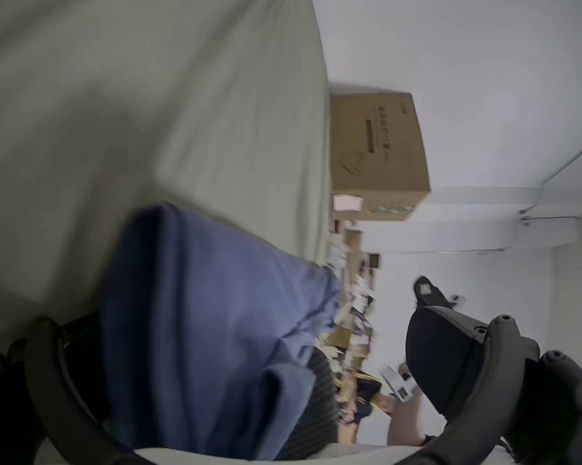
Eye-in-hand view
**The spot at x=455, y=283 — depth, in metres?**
3.14 metres

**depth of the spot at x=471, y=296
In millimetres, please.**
3046 millimetres

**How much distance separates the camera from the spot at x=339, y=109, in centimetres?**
117 centimetres

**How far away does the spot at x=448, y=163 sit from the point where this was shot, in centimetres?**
178 centimetres

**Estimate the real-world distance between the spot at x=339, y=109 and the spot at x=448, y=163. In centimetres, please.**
131 centimetres

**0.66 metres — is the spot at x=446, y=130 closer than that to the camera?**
nope

